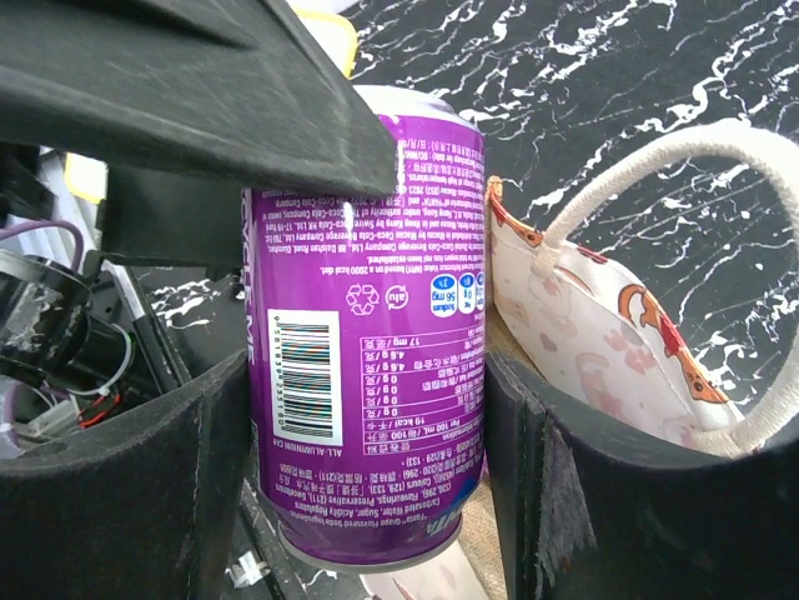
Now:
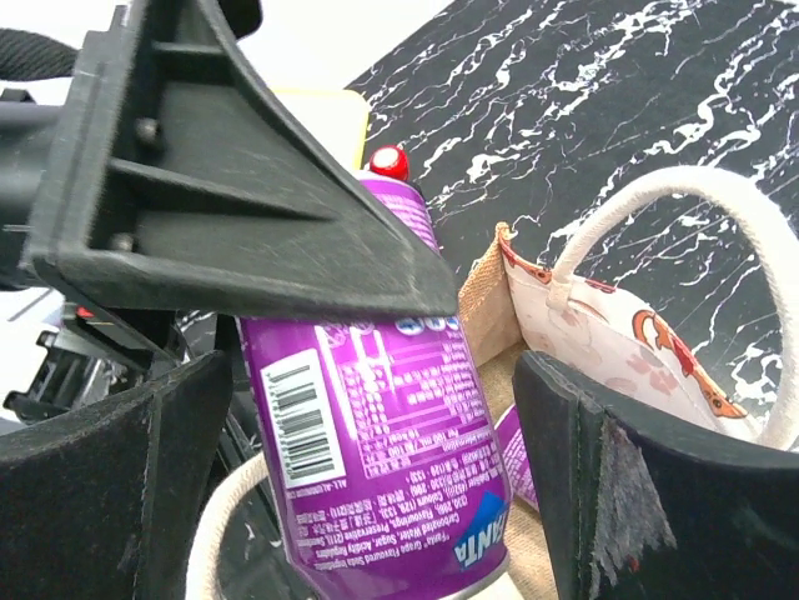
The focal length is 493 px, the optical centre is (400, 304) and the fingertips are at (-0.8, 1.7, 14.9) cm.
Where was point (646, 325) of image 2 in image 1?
[633, 300]
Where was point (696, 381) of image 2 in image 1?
[678, 362]
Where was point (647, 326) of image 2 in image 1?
[634, 302]
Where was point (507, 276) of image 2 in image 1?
[492, 236]
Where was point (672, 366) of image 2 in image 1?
[653, 345]
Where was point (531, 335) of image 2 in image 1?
[504, 302]
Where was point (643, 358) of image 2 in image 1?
[623, 334]
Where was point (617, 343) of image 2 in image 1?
[598, 317]
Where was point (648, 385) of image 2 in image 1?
[622, 363]
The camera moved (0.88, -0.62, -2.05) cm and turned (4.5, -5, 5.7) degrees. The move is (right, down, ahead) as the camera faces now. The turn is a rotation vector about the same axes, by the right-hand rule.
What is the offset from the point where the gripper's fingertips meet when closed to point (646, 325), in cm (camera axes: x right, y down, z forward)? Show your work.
Match in image 1: (633, 300)
Lens distortion: small
Corrected for the turn = (633, 300) rotated by (-4.5, 5, -5.7) degrees = (688, 313)
Shift in x = 688 − 646 = 42 px
Pixels from centre = 688 − 400 = 288 px
Depth = (focal length × move right − pixels from centre × move ahead) ÷ shift = (493 × 0.88 − 288 × (-2.05)) ÷ 42 = (433.84 − (-590.4)) ÷ 42 = 1024.24 ÷ 42 = 24.4 cm
Right of the camera = (x − centre x) × depth ÷ focal length = (646 − 400) × 24.4 ÷ 493 = 12.2 cm
Down from the camera = (y − centre y) × depth ÷ focal length = (325 − 304) × 24.4 ÷ 493 = 1.0 cm
Offset = (right, down, depth) − fingertips = (12.2, 1.0, 24.4) − (-0.8, 1.7, 14.9) = (13.0, -0.7, 9.5) cm
Is that point where the fingertips would close? no
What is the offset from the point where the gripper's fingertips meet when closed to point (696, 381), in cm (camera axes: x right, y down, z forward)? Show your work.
Match in image 1: (678, 362)
Lens distortion: small
Corrected for the turn = (678, 362) rotated by (-4.5, 5, -5.7) degrees = (748, 374)
Shift in x = 748 − 696 = 52 px
Pixels from centre = 748 − 400 = 348 px
Depth = (focal length × move right − pixels from centre × move ahead) ÷ shift = (493 × 0.88 − 348 × (-2.05)) ÷ 52 = (433.84 − (-713.4)) ÷ 52 = 1147.24 ÷ 52 = 22.1 cm
Right of the camera = (x − centre x) × depth ÷ focal length = (696 − 400) × 22.1 ÷ 493 = 13.3 cm
Down from the camera = (y − centre y) × depth ÷ focal length = (381 − 304) × 22.1 ÷ 493 = 3.5 cm
Offset = (right, down, depth) − fingertips = (13.3, 3.5, 22.1) − (-0.8, 1.7, 14.9) = (14.1, 1.8, 7.2) cm
Is that point where the fingertips would close? no
